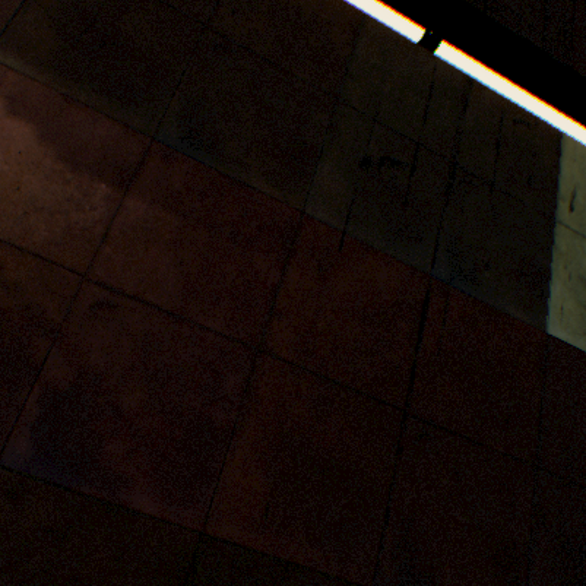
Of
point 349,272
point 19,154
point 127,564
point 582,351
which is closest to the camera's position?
point 127,564

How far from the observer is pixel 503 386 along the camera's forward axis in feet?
16.2

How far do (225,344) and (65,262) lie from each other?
1434 mm

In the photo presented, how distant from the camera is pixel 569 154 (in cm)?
682

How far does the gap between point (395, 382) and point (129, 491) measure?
8.37ft

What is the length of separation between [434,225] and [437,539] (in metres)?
3.14

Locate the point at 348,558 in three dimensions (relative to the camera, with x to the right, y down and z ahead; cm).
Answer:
(45, 214, 360)

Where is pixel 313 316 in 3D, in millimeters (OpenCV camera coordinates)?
(167, 228, 4309)

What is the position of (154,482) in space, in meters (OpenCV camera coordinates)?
(-1.02, 1.40, 3.20)

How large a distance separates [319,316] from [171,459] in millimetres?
1841

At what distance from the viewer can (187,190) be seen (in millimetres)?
4245

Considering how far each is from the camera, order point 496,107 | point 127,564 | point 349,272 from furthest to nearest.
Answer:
point 496,107 → point 349,272 → point 127,564

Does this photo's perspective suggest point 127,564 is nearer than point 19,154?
Yes

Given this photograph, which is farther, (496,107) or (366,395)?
(496,107)

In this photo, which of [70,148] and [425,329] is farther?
[425,329]

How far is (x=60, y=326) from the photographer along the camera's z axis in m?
3.34

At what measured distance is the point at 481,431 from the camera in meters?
4.62

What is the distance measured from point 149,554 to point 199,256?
2.40m

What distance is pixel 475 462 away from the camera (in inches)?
176

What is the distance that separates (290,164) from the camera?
4.84 meters

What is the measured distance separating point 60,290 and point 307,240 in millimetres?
2275

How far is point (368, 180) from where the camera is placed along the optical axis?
5.20 metres

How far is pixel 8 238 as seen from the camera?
3417 mm
